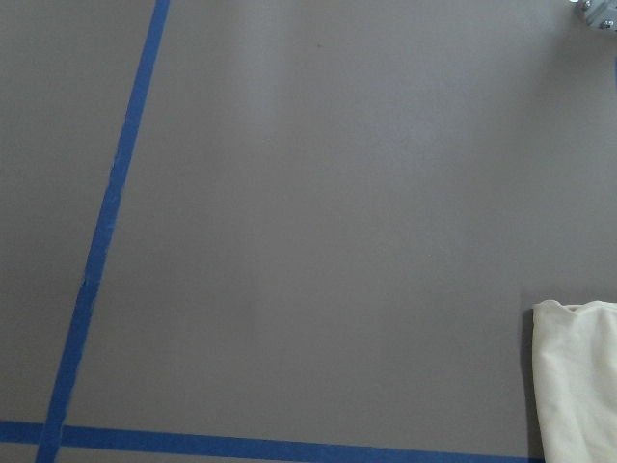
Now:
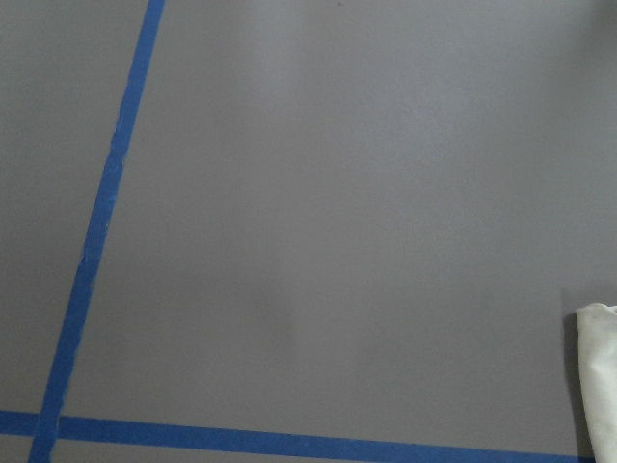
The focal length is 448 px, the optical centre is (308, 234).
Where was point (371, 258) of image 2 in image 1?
[347, 279]
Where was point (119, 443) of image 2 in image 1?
[116, 450]
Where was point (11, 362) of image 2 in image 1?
[18, 377]
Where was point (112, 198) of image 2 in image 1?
[110, 226]
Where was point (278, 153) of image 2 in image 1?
[262, 184]
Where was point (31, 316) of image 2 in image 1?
[37, 335]
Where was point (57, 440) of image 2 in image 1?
[60, 447]
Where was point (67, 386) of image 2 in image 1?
[70, 398]
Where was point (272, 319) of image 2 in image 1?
[256, 336]
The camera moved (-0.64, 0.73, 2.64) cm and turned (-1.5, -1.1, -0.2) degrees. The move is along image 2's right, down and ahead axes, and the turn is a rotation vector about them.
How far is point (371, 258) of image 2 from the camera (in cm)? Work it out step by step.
In image 1: (347, 279)
Lens distortion: small
With the camera's turn undone = (347, 279) rotated by (1.5, 1.1, 0.2) degrees = (355, 267)
Disparity in x = 355 - 371 = -16 px
Pixels from centre = 355 - 308 = 47 px
Depth = (focal length * move right - pixels from centre * move ahead) / disparity = (448 * (-0.64) - 47 * 2.64) / (-16) = (-286.72 - 124.08) / (-16) = -410.8 / (-16) = 25.7 cm
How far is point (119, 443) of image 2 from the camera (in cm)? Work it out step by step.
In image 1: (116, 450)
Lens distortion: small
With the camera's turn undone = (116, 450) rotated by (1.5, 1.1, 0.2) degrees = (128, 433)
Disparity in y = 433 - 443 = -10 px
Pixels from centre = 433 - 234 = 199 px
Depth = (focal length * move down - pixels from centre * move ahead) / disparity = (448 * 0.73 - 199 * 2.64) / (-10) = (327.04 - 525.36) / (-10) = -198.32 / (-10) = 19.8 cm
